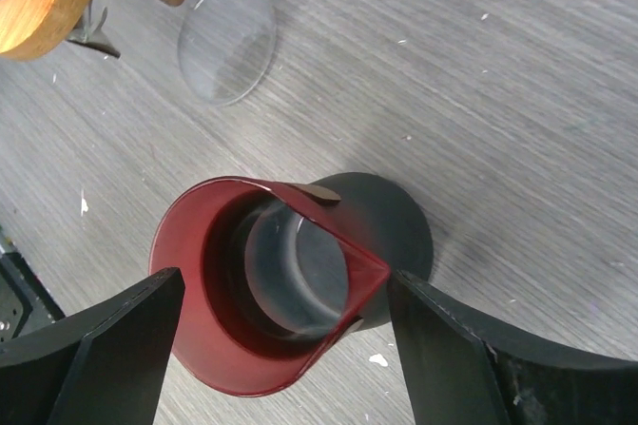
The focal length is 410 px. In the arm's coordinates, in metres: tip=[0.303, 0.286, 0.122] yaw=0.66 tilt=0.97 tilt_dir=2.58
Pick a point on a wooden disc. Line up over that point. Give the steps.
Wooden disc: at (14, 28)
Where the gripper would land: (366, 259)
Gap right in the image ≈ -0.094 m
Gap up in the image ≈ 0.096 m
Image right, in the arm's axes = (cos(yaw), sin(yaw)) = (cos(0.66), sin(0.66)) = (0.790, 0.613)
Image up, in the arm's axes = (-sin(yaw), cos(yaw)) = (-0.613, 0.790)
Move = gap right · image right + gap up · image up = -0.094 · (0.790, 0.613) + 0.096 · (-0.613, 0.790) = (-0.133, 0.018) m
New position = tip + move = (0.303, 0.286) + (-0.133, 0.018) = (0.170, 0.304) m
Distance to move = √((-0.133)² + 0.018²) = 0.134 m
Lined up before the move (within 0.02 m)? 0.134 ≥ 0.02, so no
